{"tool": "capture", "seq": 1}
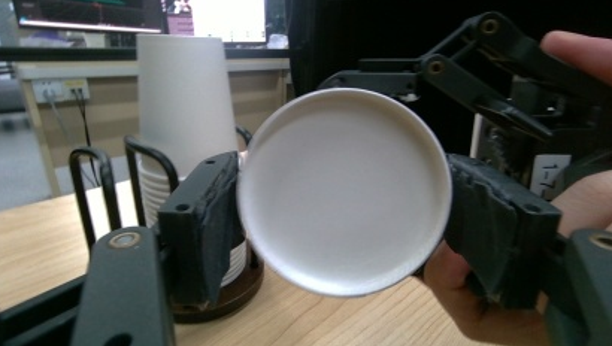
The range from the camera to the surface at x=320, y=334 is 233 millimetres.
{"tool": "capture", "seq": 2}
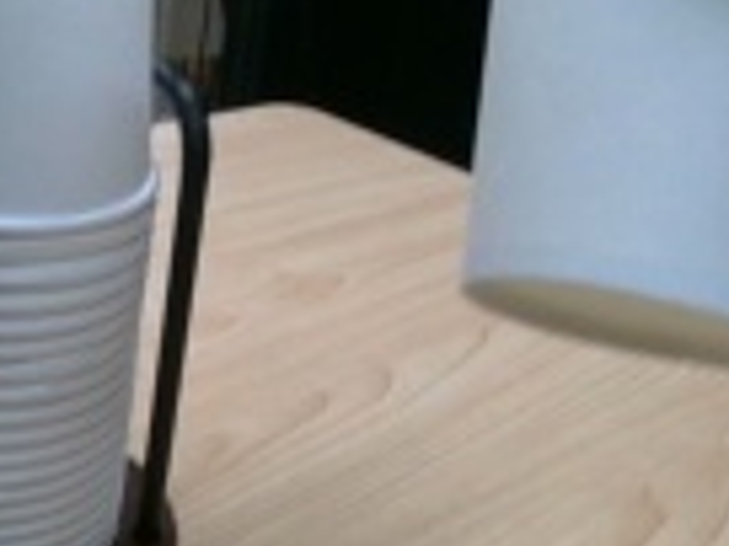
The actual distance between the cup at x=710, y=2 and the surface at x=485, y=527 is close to 213 millimetres.
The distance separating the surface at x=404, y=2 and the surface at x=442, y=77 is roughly 113 millimetres.
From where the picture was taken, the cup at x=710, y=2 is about 167 millimetres away.
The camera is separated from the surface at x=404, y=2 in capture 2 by 1570 millimetres.
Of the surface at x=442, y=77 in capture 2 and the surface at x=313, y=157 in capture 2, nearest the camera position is the surface at x=313, y=157 in capture 2.
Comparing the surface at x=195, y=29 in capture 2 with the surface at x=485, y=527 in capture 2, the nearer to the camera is the surface at x=485, y=527 in capture 2.
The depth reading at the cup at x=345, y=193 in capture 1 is 90 millimetres.
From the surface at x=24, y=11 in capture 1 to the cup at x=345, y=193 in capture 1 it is 1854 millimetres.
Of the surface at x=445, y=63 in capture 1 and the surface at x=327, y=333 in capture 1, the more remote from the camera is the surface at x=327, y=333 in capture 1.
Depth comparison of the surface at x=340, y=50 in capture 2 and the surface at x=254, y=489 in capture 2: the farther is the surface at x=340, y=50 in capture 2.
